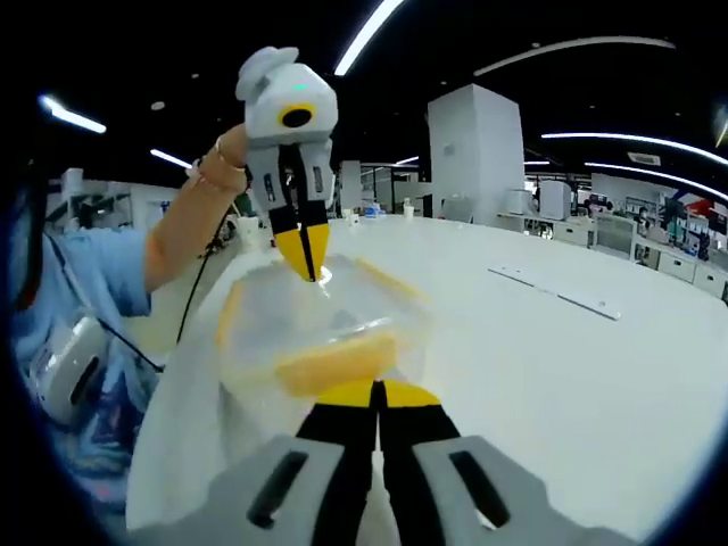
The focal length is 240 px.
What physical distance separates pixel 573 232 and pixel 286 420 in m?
2.48

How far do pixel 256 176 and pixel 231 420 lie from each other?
201 millimetres

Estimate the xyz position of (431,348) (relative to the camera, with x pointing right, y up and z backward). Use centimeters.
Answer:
(5.5, -7.5, -23.3)

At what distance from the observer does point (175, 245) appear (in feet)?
0.78

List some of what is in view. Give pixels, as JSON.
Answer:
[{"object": "box", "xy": [324, 330]}]

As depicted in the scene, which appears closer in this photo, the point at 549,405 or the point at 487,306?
the point at 549,405

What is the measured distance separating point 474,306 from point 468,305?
0.40 inches

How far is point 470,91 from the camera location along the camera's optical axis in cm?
229.7

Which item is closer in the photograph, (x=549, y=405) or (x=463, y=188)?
(x=549, y=405)

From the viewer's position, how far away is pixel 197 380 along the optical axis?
174 millimetres

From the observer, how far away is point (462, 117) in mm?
2589

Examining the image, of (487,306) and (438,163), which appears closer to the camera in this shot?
(487,306)

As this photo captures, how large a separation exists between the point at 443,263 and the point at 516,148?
3.44 meters

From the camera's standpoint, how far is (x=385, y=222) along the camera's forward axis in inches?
56.07

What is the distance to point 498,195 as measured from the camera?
2756 mm

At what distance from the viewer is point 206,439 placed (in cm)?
11.2

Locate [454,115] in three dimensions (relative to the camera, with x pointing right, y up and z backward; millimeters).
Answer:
(1087, 2269, -2718)

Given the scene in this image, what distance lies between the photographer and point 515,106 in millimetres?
2566
